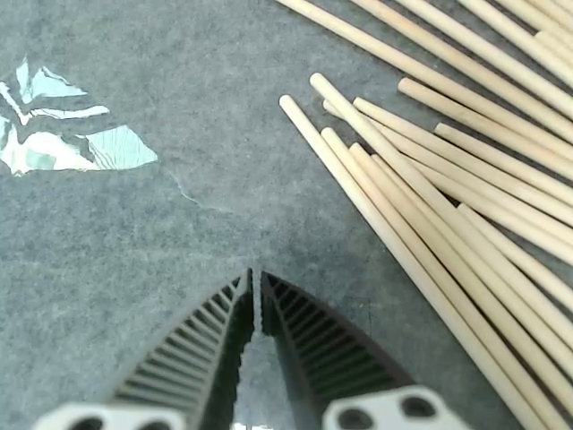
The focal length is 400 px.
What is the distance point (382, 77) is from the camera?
16.7 cm

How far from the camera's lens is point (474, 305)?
0.465 ft

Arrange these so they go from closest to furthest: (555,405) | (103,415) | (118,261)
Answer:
(103,415)
(555,405)
(118,261)

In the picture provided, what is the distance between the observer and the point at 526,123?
0.505ft

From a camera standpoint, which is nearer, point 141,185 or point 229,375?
point 229,375

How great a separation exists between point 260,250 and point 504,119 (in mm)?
106

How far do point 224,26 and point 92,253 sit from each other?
0.113 m

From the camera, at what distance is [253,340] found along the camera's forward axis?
5.70 inches

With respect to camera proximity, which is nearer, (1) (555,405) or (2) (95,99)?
(1) (555,405)

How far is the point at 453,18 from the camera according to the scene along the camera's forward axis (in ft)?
0.564

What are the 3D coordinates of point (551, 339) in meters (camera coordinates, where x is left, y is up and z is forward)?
(-0.089, -0.041, 0.135)

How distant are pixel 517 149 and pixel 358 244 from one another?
69 mm

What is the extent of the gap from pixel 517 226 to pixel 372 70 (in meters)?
0.083

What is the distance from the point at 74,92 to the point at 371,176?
13.6 cm

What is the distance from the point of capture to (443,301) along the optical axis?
13.9cm

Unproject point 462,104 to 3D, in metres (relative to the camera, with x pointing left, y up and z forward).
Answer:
(-0.070, 0.044, 0.161)

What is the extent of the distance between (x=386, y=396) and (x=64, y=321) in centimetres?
12.9

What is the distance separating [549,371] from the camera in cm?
13.3

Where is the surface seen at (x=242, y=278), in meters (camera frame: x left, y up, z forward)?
(0.014, -0.020, 0.130)

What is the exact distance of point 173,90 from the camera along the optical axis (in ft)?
0.578

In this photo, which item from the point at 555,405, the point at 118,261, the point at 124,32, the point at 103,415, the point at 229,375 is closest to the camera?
the point at 103,415

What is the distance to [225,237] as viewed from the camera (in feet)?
0.519

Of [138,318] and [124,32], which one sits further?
[124,32]
